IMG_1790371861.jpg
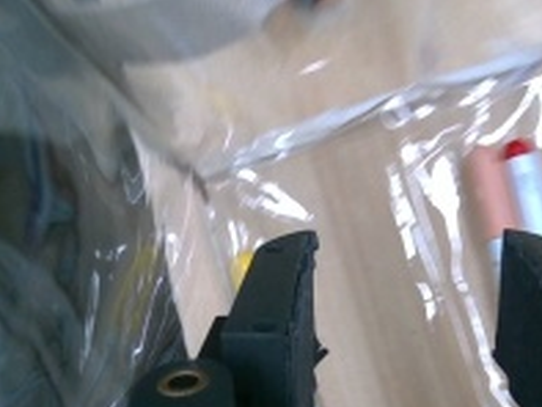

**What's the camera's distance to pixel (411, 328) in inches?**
10.7

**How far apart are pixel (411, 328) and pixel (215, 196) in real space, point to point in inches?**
4.5

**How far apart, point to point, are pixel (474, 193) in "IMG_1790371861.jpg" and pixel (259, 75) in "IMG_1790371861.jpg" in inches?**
5.0

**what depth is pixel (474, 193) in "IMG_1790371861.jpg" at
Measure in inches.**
11.2

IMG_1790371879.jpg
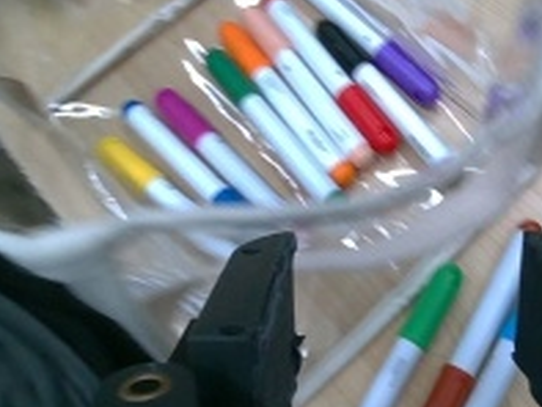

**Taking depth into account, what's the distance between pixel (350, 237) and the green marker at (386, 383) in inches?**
3.2

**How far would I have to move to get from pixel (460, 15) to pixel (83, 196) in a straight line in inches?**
10.0

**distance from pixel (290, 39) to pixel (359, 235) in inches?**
5.2

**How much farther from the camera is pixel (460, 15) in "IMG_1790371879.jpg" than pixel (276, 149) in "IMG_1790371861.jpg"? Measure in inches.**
2.7

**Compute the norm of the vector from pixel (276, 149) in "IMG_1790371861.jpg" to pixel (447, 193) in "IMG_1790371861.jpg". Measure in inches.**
3.4

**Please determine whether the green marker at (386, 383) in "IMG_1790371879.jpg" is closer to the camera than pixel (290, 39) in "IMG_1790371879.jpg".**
yes

